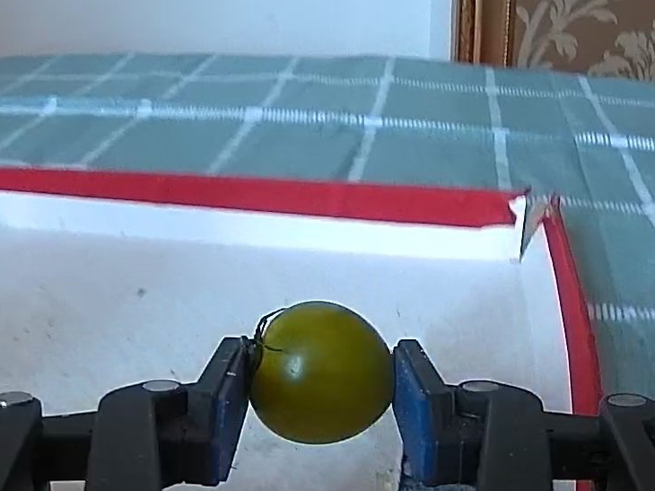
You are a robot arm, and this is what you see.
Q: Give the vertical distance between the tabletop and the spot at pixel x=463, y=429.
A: approximately 0.101m
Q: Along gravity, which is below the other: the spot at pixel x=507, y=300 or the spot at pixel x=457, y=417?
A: the spot at pixel x=507, y=300
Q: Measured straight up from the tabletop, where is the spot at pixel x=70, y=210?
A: approximately 0.016m
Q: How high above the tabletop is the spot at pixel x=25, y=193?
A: approximately 0.023m
